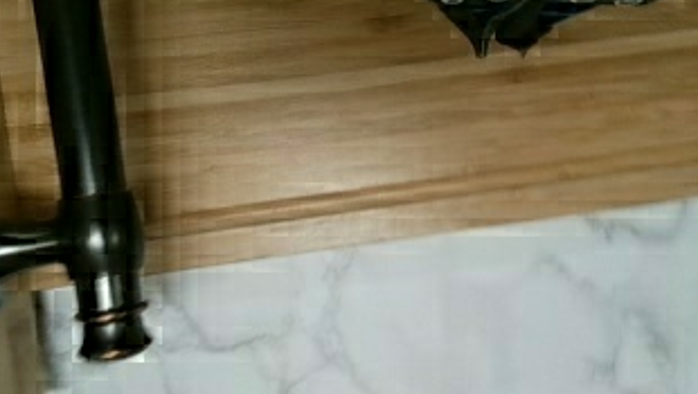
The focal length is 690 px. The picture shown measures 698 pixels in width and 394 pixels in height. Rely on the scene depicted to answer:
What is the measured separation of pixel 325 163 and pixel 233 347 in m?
0.097

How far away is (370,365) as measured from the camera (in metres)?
0.326

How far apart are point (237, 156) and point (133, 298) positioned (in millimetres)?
85

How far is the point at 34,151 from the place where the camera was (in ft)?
0.984

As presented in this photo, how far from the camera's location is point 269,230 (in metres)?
0.306

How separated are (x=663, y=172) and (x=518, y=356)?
10.7 cm

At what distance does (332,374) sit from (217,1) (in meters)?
0.177

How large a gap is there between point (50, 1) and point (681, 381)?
31.6 centimetres

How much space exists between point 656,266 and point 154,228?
9.11 inches

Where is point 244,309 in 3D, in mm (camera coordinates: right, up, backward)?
(-48, -52, -323)

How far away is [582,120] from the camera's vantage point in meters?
0.308

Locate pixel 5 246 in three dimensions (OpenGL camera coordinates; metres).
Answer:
(-0.114, -0.016, -0.235)

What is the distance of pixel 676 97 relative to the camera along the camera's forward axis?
12.12 inches

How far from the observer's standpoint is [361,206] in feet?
1.005

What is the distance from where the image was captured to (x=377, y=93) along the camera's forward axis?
30.4cm

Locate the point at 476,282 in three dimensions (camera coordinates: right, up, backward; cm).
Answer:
(6.0, -4.0, -32.6)

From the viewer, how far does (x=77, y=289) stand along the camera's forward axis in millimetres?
239

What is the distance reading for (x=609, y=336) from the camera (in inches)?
12.94
